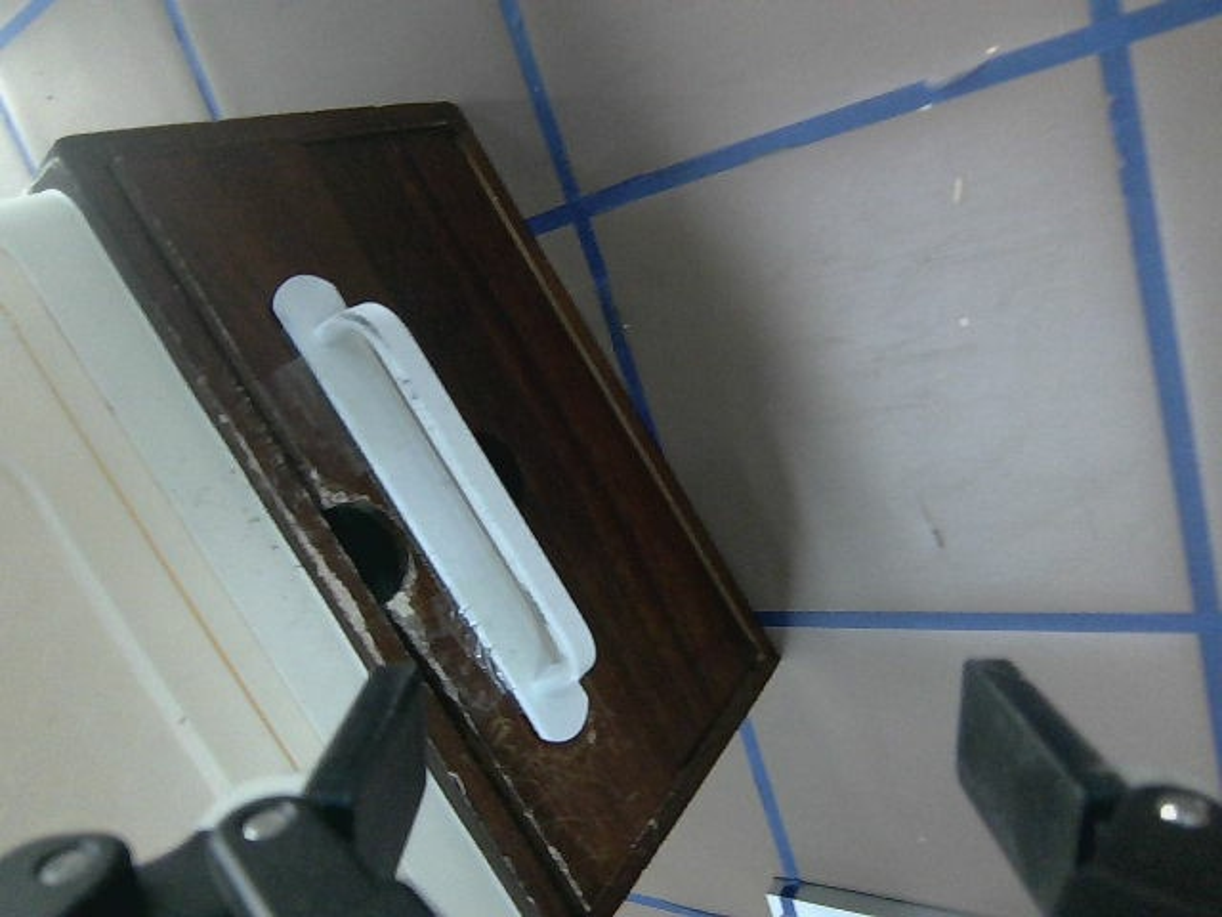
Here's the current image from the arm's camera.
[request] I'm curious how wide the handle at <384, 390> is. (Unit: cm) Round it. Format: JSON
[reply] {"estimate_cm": 4}
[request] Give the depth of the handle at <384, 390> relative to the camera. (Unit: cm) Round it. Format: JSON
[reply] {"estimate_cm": 33}
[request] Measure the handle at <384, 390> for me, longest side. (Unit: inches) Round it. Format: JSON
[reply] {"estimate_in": 8}
